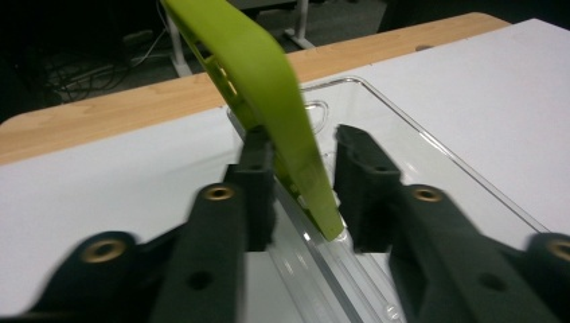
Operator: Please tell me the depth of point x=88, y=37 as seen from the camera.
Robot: 131.6 centimetres
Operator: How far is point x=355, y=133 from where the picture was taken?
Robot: 10.8 centimetres
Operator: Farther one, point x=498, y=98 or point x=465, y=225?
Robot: point x=498, y=98
